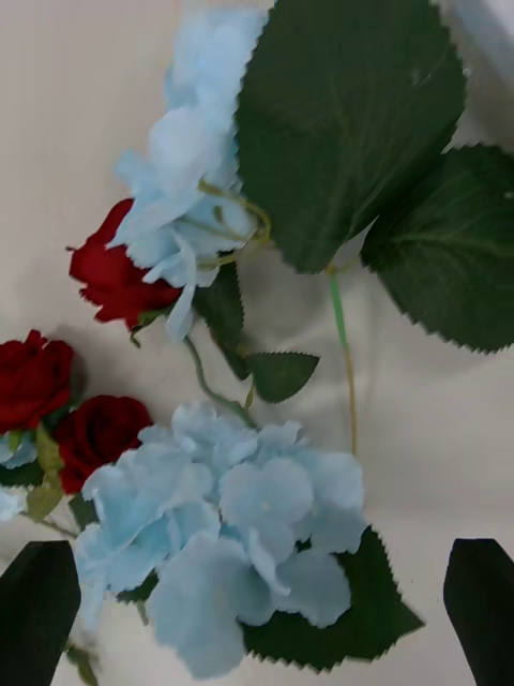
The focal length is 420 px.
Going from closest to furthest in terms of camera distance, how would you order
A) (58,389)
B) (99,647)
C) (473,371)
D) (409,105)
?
1. (409,105)
2. (473,371)
3. (58,389)
4. (99,647)

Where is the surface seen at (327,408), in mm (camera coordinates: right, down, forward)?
(49, 42, 274)

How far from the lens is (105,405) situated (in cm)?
33.6

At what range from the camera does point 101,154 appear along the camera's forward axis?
0.28 meters

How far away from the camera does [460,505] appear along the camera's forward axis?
0.26m

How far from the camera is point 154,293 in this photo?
0.24m

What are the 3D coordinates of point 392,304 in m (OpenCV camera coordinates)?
(0.078, -0.022, 0.231)

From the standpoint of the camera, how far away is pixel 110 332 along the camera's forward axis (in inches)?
13.12

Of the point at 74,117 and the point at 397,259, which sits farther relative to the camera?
the point at 74,117

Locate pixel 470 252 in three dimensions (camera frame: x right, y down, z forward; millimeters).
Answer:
(90, -38, 171)

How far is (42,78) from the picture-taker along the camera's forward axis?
10.77 inches

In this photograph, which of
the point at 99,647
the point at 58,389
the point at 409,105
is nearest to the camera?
the point at 409,105

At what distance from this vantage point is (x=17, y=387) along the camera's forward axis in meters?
0.31

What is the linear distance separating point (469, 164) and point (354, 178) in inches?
2.46

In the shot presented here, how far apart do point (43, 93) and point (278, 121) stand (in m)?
0.22

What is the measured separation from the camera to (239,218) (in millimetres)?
171

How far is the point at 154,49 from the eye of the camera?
235 millimetres

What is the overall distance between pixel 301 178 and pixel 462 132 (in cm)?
9.3

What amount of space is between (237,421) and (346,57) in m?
0.24

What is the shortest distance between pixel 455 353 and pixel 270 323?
0.11 metres

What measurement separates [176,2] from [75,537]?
19.77 inches

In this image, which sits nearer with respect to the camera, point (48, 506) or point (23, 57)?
point (23, 57)

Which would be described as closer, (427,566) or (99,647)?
(427,566)
